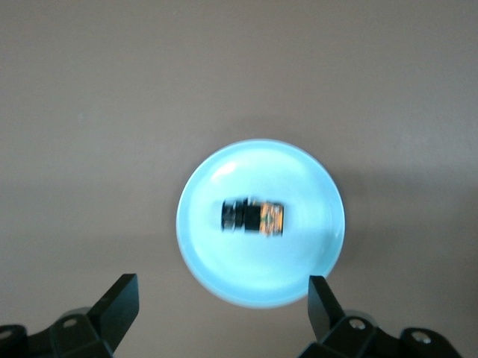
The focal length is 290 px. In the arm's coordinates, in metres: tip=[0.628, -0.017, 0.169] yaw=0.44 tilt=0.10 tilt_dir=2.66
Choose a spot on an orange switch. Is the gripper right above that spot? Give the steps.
Orange switch: pixel (254, 217)
Going straight down, the gripper lands at: (241, 234)
Gap right in the image ≈ 0.015 m
Gap up in the image ≈ 0.022 m
Image right, in the arm's axes = (cos(yaw), sin(yaw)) = (cos(0.44), sin(0.44)) = (0.905, 0.426)
Image up, in the arm's axes = (-sin(yaw), cos(yaw)) = (-0.426, 0.905)
Move = gap right · image right + gap up · image up = 0.015 · (0.905, 0.426) + 0.022 · (-0.426, 0.905) = (0.004, 0.026) m
New position = tip + move = (0.628, -0.017) + (0.004, 0.026) = (0.632, 0.009) m
Distance to move = √(0.004² + 0.026²) = 0.026 m
Lined up (within 0.02 m)? 0.026 ≥ 0.02, so no
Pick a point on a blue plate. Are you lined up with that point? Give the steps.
Blue plate: pixel (224, 269)
Going straight down, the gripper lands at: (241, 234)
Gap right in the image ≈ -0.022 m
Gap up in the image ≈ -0.042 m
Image right, in the arm's axes = (cos(yaw), sin(yaw)) = (cos(0.44), sin(0.44)) = (0.905, 0.426)
Image up, in the arm's axes = (-sin(yaw), cos(yaw)) = (-0.426, 0.905)
Move = gap right · image right + gap up · image up = -0.022 · (0.905, 0.426) + (-0.042) · (-0.426, 0.905) = (-0.002, -0.047) m
New position = tip + move = (0.628, -0.017) + (-0.002, -0.047) = (0.626, -0.064) m
Distance to move = √((-0.002)² + (-0.047)²) = 0.047 m
Lined up (within 0.02 m)? 0.047 ≥ 0.02, so no
